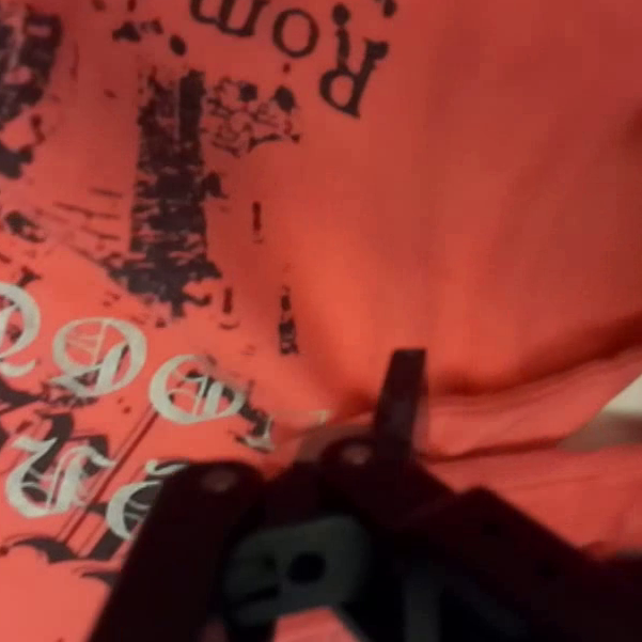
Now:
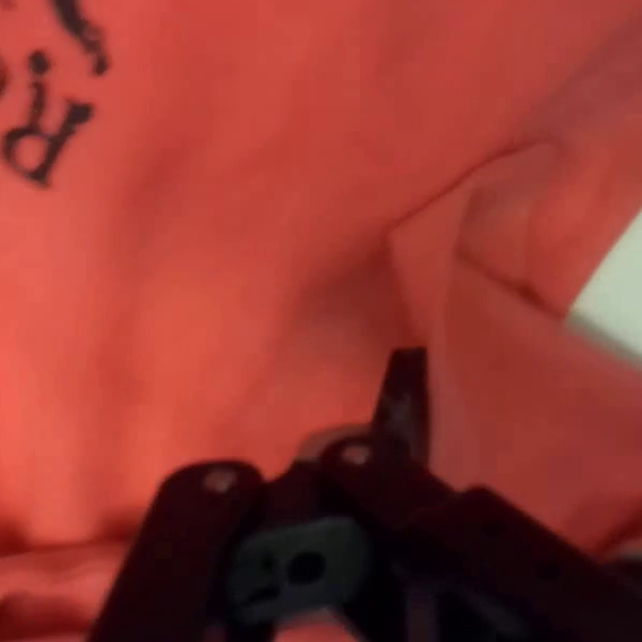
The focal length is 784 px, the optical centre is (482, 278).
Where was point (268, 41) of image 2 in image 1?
out of view
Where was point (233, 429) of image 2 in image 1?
[516, 298]
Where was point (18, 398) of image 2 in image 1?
[353, 291]
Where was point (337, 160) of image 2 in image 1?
[583, 55]
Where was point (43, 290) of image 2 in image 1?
[363, 201]
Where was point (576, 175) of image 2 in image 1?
out of view
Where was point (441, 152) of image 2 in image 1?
out of view
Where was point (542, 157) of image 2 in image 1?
out of view
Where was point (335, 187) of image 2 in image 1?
[583, 79]
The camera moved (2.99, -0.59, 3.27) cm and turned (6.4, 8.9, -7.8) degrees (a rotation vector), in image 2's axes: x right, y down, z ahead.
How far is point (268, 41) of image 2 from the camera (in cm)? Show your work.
Same point in image 1: out of view, so can't triangulate
Estimated depth: about 15.3 cm
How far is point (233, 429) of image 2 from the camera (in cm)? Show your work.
Same point in image 1: (516, 298)
Lens distortion: small
Corrected for the turn = (516, 298) rotated by (-6.4, -8.9, 7.8) degrees = (385, 383)
Parallax in x = 385 - 233 = 152 px
Pixels from centre = 385 - 482 = -97 px
Depth = (focal length * move right - pixels from centre * move ahead) / parallax = (784 * 2.99 - (-97) * 3.27) / 152 = (2344.16 - (-317.19)) / 152 = 2661.35 / 152 = 17.5 cm
